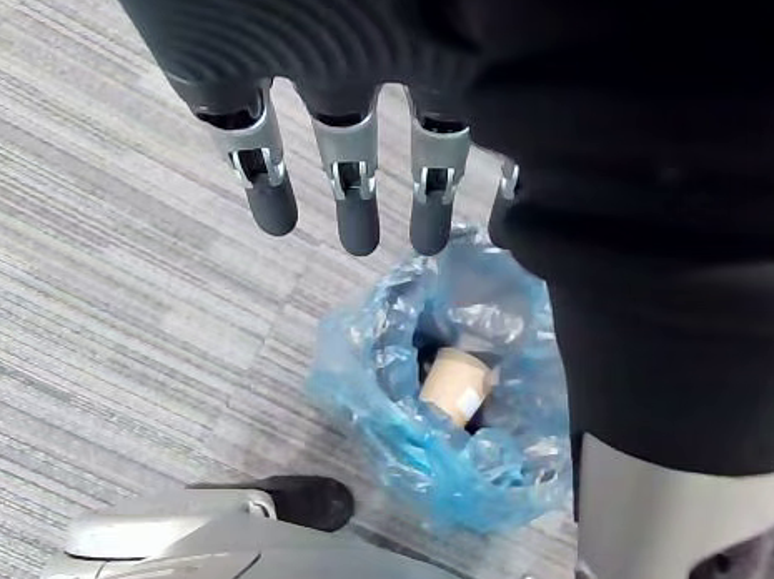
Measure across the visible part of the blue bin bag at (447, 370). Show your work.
Physical span ~ 21.0 cm
Endpoints: (383, 280), (546, 509)
Span in the image = sqrt((546 - 383)**2 + (509 - 280)**2) = 281 px
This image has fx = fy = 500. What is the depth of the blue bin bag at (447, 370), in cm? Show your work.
Distance from the camera = focal length * physical span / span in the image = 500 * 21.0 / 281 = 37.4 cm
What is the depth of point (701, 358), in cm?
5.7
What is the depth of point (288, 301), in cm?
60.9
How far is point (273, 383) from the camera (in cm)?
58.0
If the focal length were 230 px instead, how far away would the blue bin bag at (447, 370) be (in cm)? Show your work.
Distance from the camera = focal length * physical span / span in the image = 230 * 21.0 / 281 = 17.2 cm
